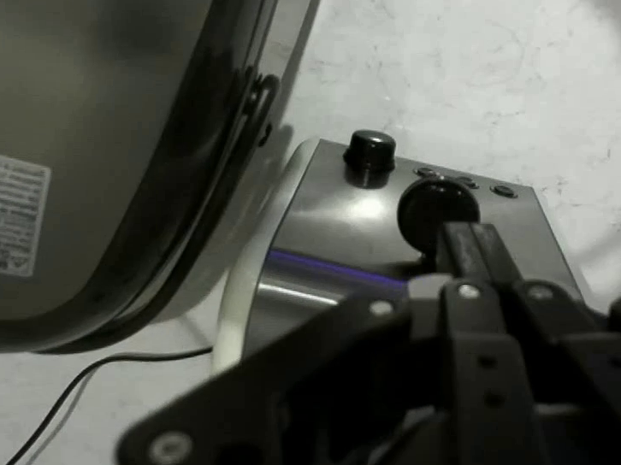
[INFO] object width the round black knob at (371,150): 0.027 m.
